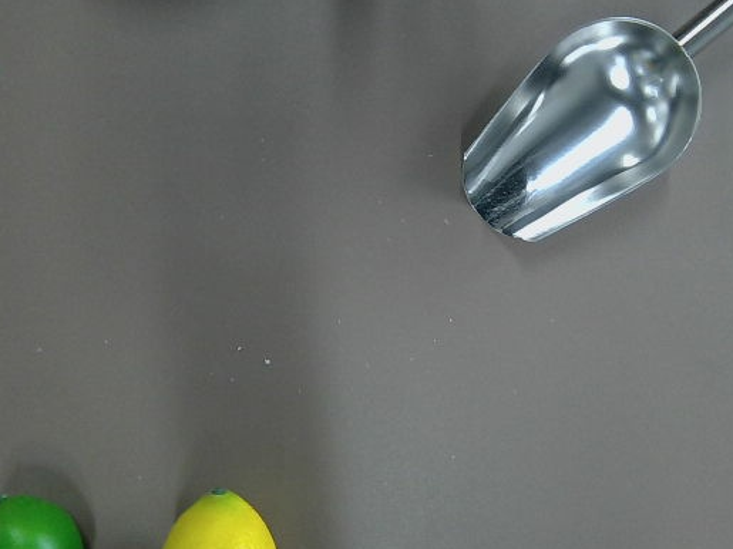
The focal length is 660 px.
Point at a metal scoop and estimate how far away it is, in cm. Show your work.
Position in the image: (602, 115)
Opposite edges: (594, 23), (695, 124)
Span in the image = √((695 - 594)² + (124 - 23)²) = 143 px
Real span ≈ 8.5 cm
Depth = focal length × real span / span in the image = 660 × 8.5 / 143 = 39.2 cm
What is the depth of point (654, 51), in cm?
38.7
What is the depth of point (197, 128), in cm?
41.3
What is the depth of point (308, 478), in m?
0.417
